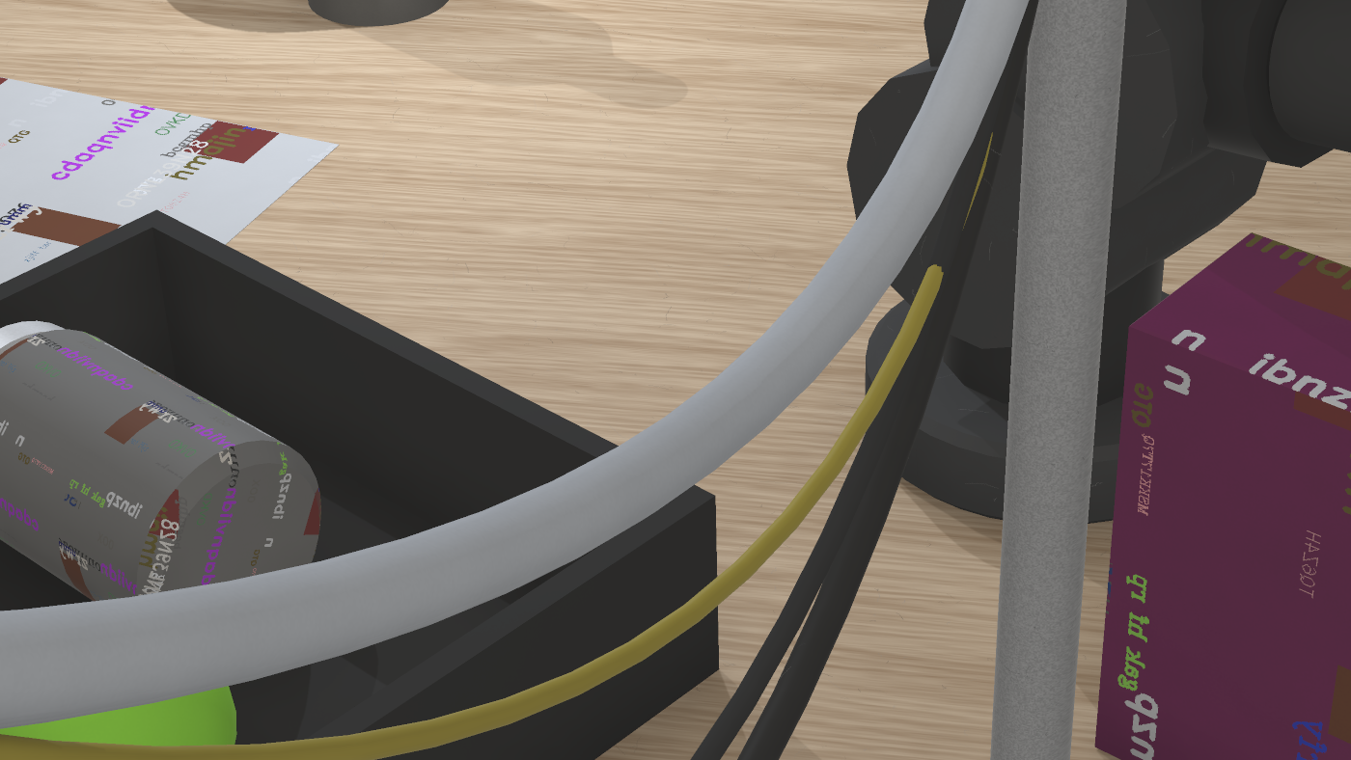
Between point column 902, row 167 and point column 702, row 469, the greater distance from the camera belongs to point column 902, row 167.
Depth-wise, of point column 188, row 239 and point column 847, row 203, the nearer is point column 188, row 239.
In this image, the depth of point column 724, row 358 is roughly 110cm.
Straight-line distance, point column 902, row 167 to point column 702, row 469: 11cm.
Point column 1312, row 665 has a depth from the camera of 81cm.
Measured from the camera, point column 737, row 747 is 89cm away.
